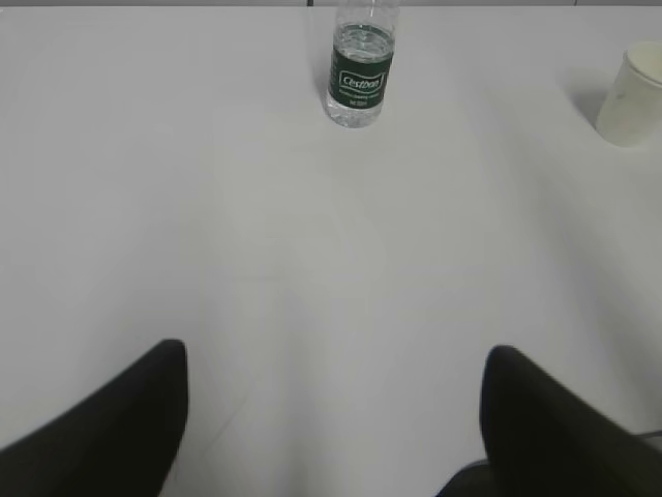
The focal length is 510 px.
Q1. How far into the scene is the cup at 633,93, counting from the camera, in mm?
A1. about 493 millimetres

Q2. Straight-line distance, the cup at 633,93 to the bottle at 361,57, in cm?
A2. about 26.7 centimetres

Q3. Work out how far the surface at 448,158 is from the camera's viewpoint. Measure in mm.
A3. about 504 millimetres

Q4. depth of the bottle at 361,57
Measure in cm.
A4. about 45.7 centimetres

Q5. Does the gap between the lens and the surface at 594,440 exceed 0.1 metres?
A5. no

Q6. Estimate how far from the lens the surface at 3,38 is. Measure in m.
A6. about 0.577 metres

